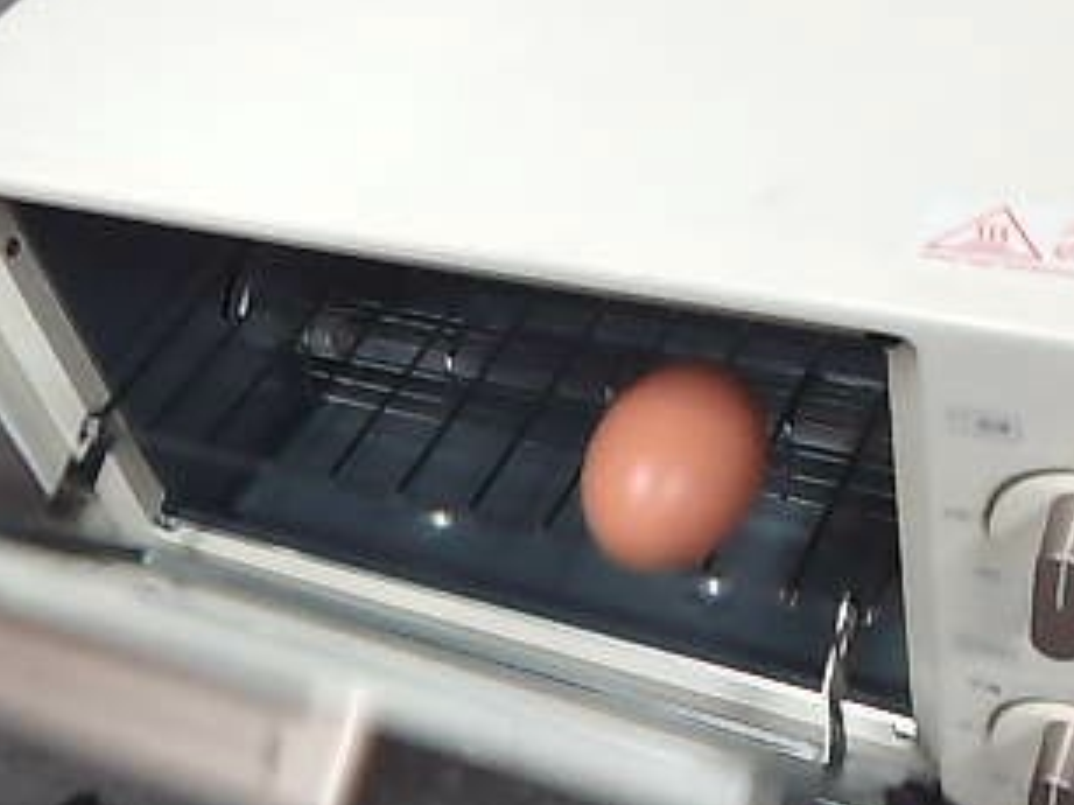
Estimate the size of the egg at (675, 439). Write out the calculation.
Real size ~ 5.3 cm
Opposite edges: (675, 365), (675, 572)
Size in pixels = 572 - 365 = 207 px
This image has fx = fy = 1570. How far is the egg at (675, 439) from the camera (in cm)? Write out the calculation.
Distance from the camera = focal length * real size / size in pixels = 1570 * 5.3 / 207 = 40.2 cm
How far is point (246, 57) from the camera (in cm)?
40.7
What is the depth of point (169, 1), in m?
0.44
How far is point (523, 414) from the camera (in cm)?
56.6
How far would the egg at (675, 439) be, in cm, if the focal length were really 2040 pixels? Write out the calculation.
Distance from the camera = focal length * real size / size in pixels = 2040 * 5.3 / 207 = 52.2 cm
